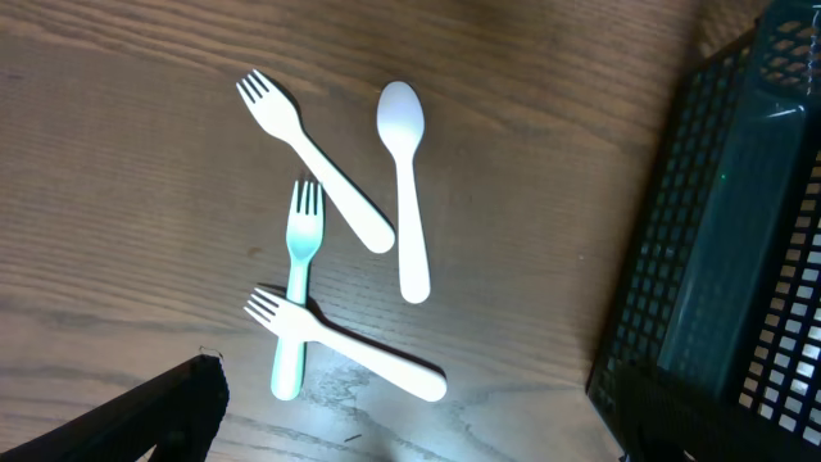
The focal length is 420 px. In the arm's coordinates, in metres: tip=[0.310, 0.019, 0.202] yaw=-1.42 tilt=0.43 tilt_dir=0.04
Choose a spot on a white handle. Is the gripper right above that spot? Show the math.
White handle: at (366, 220)
Going straight down, the gripper lands at: (396, 270)
Gap right in the image ≈ -0.023 m
Gap up in the image ≈ 0.037 m
Image right, in the arm's axes = (cos(yaw), sin(yaw)) = (cos(-1.42), sin(-1.42)) = (0.150, -0.989)
Image up, in the arm's axes = (-sin(yaw), cos(yaw)) = (0.989, 0.150)
Move = gap right · image right + gap up · image up = -0.023 · (0.150, -0.989) + 0.037 · (0.989, 0.150) = (0.033, 0.028) m
New position = tip + move = (0.310, 0.019) + (0.033, 0.028) = (0.343, 0.047) m
Distance to move = √(0.033² + 0.028²) = 0.043 m
Lined up (within 0.02 m)? 0.043 ≥ 0.02, so no
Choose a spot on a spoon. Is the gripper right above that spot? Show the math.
Spoon: at (400, 119)
Going straight down, the gripper lands at: (396, 270)
Gap right in the image ≈ 0.001 m
Gap up in the image ≈ 0.109 m
Image right, in the arm's axes = (cos(yaw), sin(yaw)) = (cos(-1.42), sin(-1.42)) = (0.150, -0.989)
Image up, in the arm's axes = (-sin(yaw), cos(yaw)) = (0.989, 0.150)
Move = gap right · image right + gap up · image up = 0.001 · (0.150, -0.989) + 0.109 · (0.989, 0.150) = (0.108, 0.015) m
New position = tip + move = (0.310, 0.019) + (0.108, 0.015) = (0.418, 0.034) m
Distance to move = √(0.108² + 0.015²) = 0.109 m
Lined up (within 0.02 m)? 0.109 ≥ 0.02, so no
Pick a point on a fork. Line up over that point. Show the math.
Fork: at (272, 108)
Going straight down, the gripper lands at: (396, 270)
Gap right in the image ≈ -0.089 m
Gap up in the image ≈ 0.115 m
Image right, in the arm's axes = (cos(yaw), sin(yaw)) = (cos(-1.42), sin(-1.42)) = (0.150, -0.989)
Image up, in the arm's axes = (-sin(yaw), cos(yaw)) = (0.989, 0.150)
Move = gap right · image right + gap up · image up = -0.089 · (0.150, -0.989) + 0.115 · (0.989, 0.150) = (0.100, 0.105) m
New position = tip + move = (0.310, 0.019) + (0.100, 0.105) = (0.410, 0.124) m
Distance to move = √(0.100² + 0.105²) = 0.145 m
Lined up already (within 0.02 m)? 0.145 ≥ 0.02, so no
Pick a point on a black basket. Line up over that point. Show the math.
Black basket: at (713, 320)
Going straight down, the gripper lands at: (396, 270)
Gap right in the image ≈ 0.243 m
Gap up in the image ≈ -0.036 m
Image right, in the arm's axes = (cos(yaw), sin(yaw)) = (cos(-1.42), sin(-1.42)) = (0.150, -0.989)
Image up, in the arm's axes = (-sin(yaw), cos(yaw)) = (0.989, 0.150)
Move = gap right · image right + gap up · image up = 0.243 · (0.150, -0.989) + (-0.036) · (0.989, 0.150) = (0.001, -0.246) m
New position = tip + move = (0.310, 0.019) + (0.001, -0.246) = (0.311, -0.227) m
Distance to move = √(0.001² + (-0.246)²) = 0.246 m
Lined up already (within 0.02 m)? 0.246 ≥ 0.02, so no
